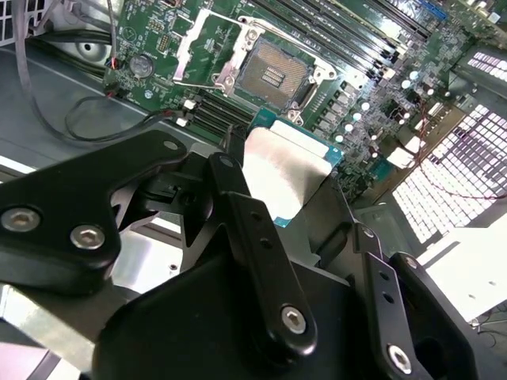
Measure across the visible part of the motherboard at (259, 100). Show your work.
True size ~ 31.6 cm
Edges: (128, 100), (451, 100)
Size in the image = 451 - 128 = 323 px
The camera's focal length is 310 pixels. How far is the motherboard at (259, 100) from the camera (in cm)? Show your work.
Depth = focal length * true size / size in the image = 310 * 31.6 / 323 = 30.3 cm
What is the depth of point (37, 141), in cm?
21.7
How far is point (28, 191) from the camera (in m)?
0.066
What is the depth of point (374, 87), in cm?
30.1
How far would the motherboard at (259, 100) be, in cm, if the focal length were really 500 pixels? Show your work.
Depth = focal length * true size / size in the image = 500 * 31.6 / 323 = 48.9 cm
